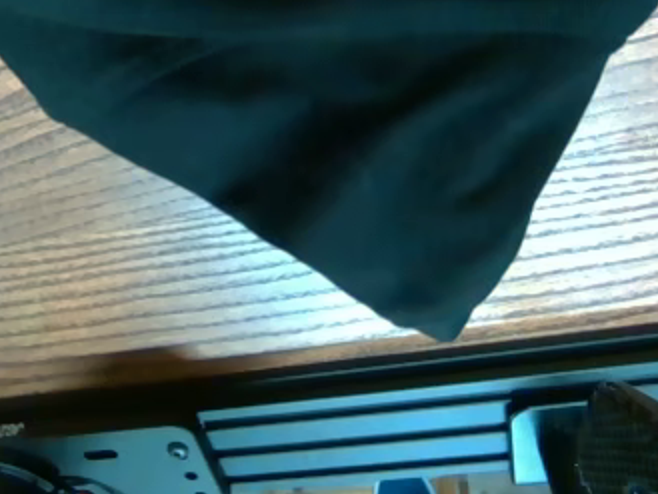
From the fingertips, how far forward (along the gripper axis) is the black fabric at (x=313, y=3)? Answer: 12.7 centimetres.
The black fabric at (x=313, y=3) relative to the end effector axis, up/down, as seen from the wrist camera? Answer: Up by 3.3 centimetres.
How far left/right must the TCP travel to sit in line with the black fabric at (x=313, y=3)? Answer: Right by 1.1 centimetres.
